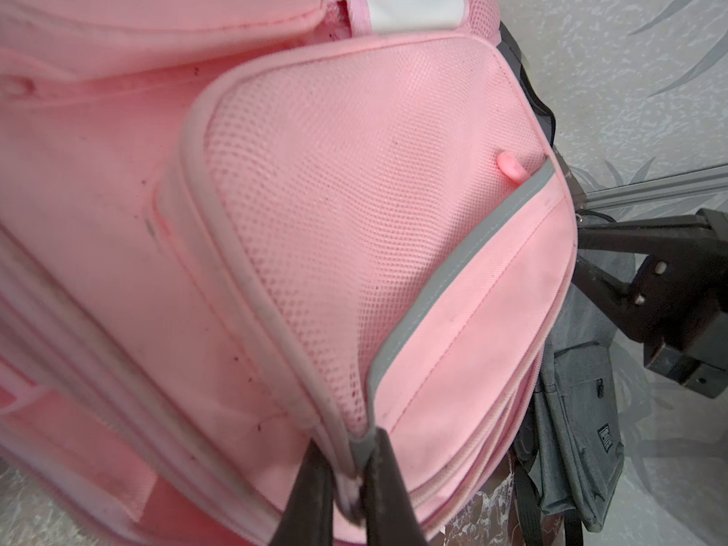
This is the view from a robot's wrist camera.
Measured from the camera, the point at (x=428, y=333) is 0.112 m away.
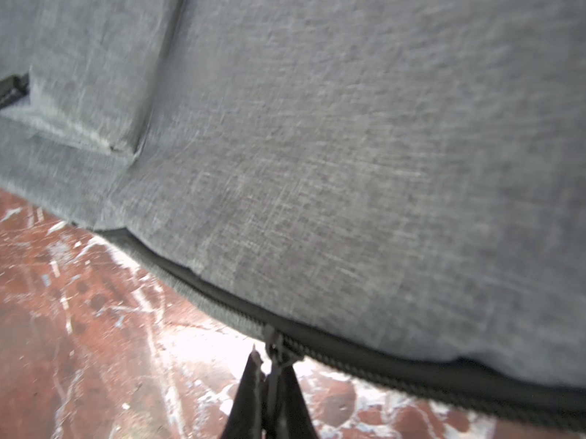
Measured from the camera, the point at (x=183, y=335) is 0.159 m away.
